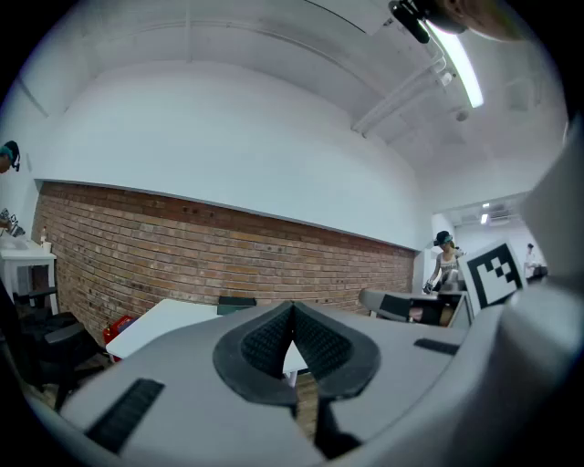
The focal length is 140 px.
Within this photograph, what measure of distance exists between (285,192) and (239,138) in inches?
22.02

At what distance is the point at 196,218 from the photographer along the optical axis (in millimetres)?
848

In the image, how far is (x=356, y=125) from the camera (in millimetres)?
1445

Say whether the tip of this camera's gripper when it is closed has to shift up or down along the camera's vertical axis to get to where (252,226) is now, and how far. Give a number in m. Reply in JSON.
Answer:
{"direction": "up", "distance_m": 0.107}

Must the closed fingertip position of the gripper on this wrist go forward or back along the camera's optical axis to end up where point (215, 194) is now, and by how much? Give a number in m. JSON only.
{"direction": "forward", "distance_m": 0.679}

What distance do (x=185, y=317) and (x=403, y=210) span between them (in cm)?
273.1

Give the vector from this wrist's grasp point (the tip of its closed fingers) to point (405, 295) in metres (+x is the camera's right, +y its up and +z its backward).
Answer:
(0.115, -0.014, -0.007)

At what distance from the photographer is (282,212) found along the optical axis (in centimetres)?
95.9

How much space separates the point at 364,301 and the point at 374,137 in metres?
2.584

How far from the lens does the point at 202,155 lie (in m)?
0.767

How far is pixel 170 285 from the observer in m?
0.720

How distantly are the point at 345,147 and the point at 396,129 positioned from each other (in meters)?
1.384

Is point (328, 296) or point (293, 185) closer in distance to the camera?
point (293, 185)

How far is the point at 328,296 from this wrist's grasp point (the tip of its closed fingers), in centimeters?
127.2

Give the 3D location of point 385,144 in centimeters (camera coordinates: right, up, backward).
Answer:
(162.2, 155.9, -187.6)

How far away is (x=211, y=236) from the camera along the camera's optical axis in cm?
87.9

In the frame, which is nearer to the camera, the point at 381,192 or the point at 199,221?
the point at 199,221

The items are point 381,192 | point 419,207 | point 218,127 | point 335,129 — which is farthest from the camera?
point 419,207

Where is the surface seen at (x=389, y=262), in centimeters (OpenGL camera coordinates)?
(137.6, -40.6, -170.2)

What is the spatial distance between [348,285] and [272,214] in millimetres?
1056

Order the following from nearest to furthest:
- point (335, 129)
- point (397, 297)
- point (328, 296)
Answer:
point (397, 297)
point (328, 296)
point (335, 129)

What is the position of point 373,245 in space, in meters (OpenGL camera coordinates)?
(1.012, -0.150, -1.565)

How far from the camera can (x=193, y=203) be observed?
2.776 ft

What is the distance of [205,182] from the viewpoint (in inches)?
30.26

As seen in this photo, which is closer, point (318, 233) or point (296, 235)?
point (296, 235)

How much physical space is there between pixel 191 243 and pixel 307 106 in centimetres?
178.1

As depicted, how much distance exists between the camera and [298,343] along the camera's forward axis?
0.092 metres
